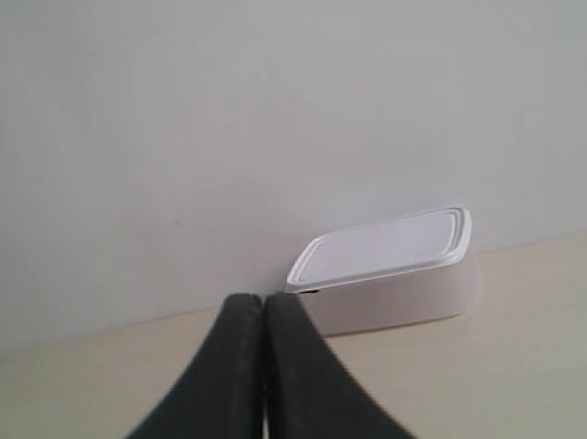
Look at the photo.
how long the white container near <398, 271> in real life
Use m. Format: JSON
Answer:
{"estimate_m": 0.194}
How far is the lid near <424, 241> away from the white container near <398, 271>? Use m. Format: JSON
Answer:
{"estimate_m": 0.058}
